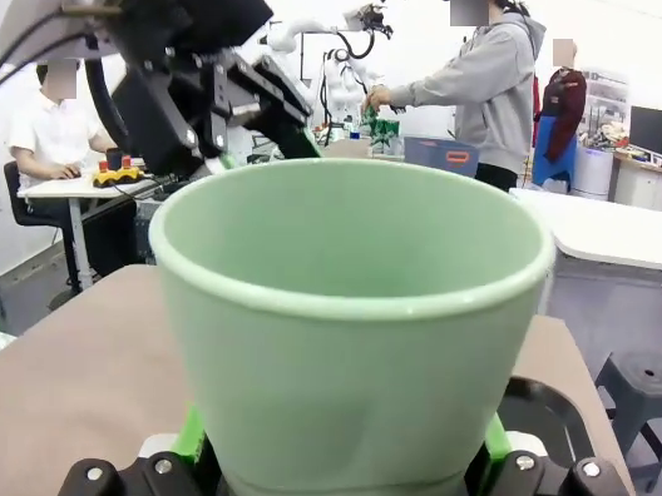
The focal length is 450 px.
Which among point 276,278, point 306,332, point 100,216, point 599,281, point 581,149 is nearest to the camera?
point 306,332

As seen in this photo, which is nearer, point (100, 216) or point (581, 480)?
point (581, 480)

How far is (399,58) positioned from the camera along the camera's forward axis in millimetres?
3392

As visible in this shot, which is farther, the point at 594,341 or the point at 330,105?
the point at 330,105

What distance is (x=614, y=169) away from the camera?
11.259 ft

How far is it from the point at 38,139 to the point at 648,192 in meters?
4.350

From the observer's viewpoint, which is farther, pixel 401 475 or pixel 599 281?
pixel 599 281

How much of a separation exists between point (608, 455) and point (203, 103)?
379 mm

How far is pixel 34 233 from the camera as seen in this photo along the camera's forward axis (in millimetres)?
2787

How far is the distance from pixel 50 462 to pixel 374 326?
327mm

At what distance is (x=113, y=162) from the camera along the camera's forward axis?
5.599 ft

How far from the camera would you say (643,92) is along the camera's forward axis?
367.9cm

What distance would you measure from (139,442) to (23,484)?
0.099 meters

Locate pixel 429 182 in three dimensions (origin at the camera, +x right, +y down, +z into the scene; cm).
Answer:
(2.7, -1.8, 12.2)

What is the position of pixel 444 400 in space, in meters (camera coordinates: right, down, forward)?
(0.019, 0.025, 0.070)

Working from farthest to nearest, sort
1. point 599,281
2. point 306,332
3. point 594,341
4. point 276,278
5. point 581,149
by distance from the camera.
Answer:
point 581,149
point 599,281
point 594,341
point 276,278
point 306,332

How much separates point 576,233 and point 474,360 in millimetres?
954

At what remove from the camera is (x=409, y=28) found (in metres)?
3.305

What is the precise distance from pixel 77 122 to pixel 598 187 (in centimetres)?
374.5

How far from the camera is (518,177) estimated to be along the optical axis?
159.0 centimetres

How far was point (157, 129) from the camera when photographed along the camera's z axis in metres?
0.198

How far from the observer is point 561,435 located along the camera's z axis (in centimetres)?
30.9

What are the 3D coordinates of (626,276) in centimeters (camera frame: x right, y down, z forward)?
(217.5, 17.8, 285.6)
